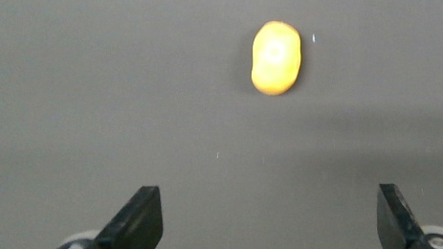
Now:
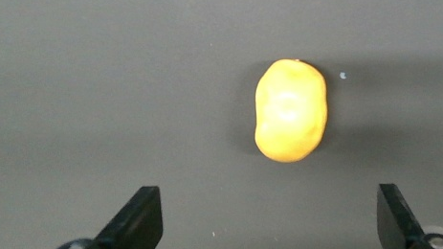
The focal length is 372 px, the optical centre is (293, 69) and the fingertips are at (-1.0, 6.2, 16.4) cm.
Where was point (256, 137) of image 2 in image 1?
[252, 75]
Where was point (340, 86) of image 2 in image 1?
[311, 45]
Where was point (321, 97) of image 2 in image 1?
[297, 46]
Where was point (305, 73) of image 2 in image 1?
[287, 30]
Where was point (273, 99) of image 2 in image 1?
[264, 47]
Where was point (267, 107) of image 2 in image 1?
[260, 53]
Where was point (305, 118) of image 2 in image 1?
[286, 60]
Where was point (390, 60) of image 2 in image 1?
[346, 28]
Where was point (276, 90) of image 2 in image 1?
[267, 40]
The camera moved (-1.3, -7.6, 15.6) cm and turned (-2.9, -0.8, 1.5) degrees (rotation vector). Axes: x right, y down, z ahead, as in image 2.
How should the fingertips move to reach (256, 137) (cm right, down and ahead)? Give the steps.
In image 1: (252, 75)
Lens distortion: small
With the camera's turn undone = (252, 75) rotated by (2.9, 0.8, -1.5) degrees = (257, 57)
Disparity in y = 57 - 137 = -80 px
Pixels from centre = 57 - 69 = -12 px
Depth = (focal length * move down - pixels from centre * move ahead) / disparity = (372 * (-7.6) - (-12) * 15.6) / (-80) = (-2827.2 - (-187.2)) / (-80) = -2640 / (-80) = 33.0 cm
Right of the camera = (x - centre x) * depth / focal length = (256 - 293) * 33.0 / 372 = -3.3 cm
Down from the camera = (y - centre y) * depth / focal length = (137 - 69) * 33.0 / 372 = 6.0 cm
Offset = (right, down, depth) - fingertips = (-3.3, 6.0, 33.0) - (-1.0, 6.2, 16.4) = (-2.3, -0.2, 16.6) cm
Between the fingers? no
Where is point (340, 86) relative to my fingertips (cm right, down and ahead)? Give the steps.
In image 1: (311, 45)
Lens distortion: small
With the camera's turn undone = (311, 45) rotated by (2.9, 0.8, -1.5) degrees = (315, 25)
Disparity in y = 25 - 86 = -61 px
Pixels from centre = 25 - 69 = -44 px
Depth = (focal length * move down - pixels from centre * move ahead) / disparity = (372 * (-7.6) - (-44) * 15.6) / (-61) = (-2827.2 - (-686.4)) / (-61) = -2140.8 / (-61) = 35.1 cm
Right of the camera = (x - centre x) * depth / focal length = (340 - 293) * 35.1 / 372 = 4.4 cm
Down from the camera = (y - centre y) * depth / focal length = (86 - 69) * 35.1 / 372 = 1.6 cm
Offset = (right, down, depth) - fingertips = (4.4, 1.6, 35.1) - (-1.0, 6.2, 16.4) = (5.4, -4.6, 18.7) cm
Between the fingers? no
